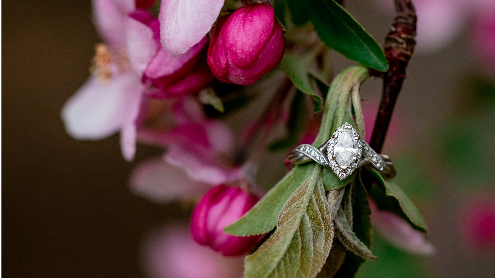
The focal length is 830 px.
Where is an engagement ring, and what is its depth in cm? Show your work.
Location: (342, 153)
Opposite edges: (290, 151), (389, 159)
Span in the image = sqrt((389 - 290)**2 + (159 - 151)**2) = 99 px
Actual span ~ 2.0 cm
Depth = focal length * actual span / span in the image = 830 * 2.0 / 99 = 16.8 cm
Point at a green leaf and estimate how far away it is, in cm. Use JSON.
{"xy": [293, 243], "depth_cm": 16.2}
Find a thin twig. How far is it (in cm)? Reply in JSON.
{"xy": [387, 105], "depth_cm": 17.7}
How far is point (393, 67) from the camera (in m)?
0.177
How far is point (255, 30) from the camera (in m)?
0.166
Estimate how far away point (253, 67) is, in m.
0.169
